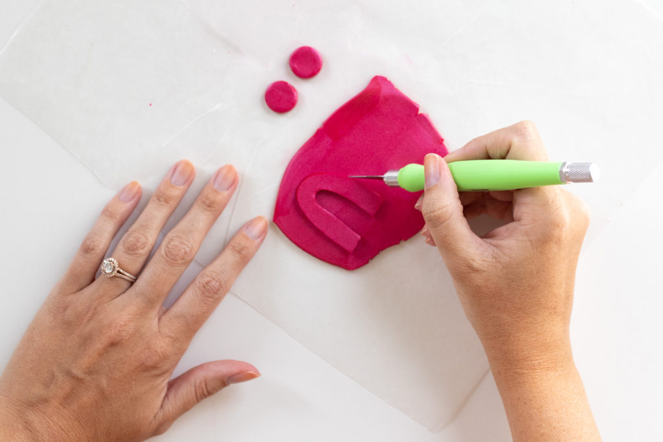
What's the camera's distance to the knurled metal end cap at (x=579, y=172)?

I'd say 350 mm.

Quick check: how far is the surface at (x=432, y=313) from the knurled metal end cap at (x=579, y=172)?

They're about 190 mm apart.

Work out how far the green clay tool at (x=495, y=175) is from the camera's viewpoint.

Maybe 394 mm.

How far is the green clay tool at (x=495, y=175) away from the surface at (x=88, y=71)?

About 298 mm.

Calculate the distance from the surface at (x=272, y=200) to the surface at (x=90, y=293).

Close to 144 mm.

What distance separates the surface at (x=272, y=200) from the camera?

493 mm.

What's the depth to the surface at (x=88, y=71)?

That's 482 mm.

